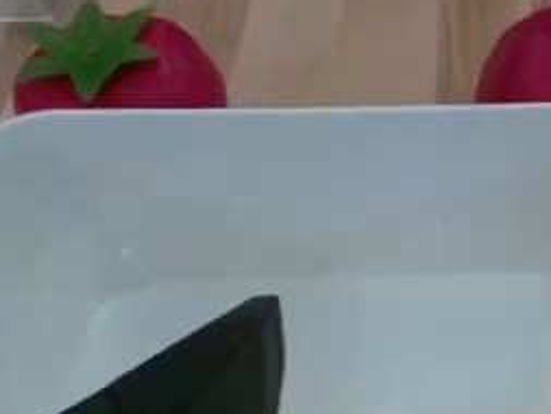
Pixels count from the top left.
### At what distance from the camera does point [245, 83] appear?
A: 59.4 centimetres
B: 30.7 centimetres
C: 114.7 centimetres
B

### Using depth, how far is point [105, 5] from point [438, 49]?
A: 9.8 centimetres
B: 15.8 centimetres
B

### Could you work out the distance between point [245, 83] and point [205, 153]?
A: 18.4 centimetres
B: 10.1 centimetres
B

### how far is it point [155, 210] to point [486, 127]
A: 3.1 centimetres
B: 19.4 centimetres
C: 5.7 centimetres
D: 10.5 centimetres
D

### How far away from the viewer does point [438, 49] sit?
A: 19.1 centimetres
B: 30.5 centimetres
B

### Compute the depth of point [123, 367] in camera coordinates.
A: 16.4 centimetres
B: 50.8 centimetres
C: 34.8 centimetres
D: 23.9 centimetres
D

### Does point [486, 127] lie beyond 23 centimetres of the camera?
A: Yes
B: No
B

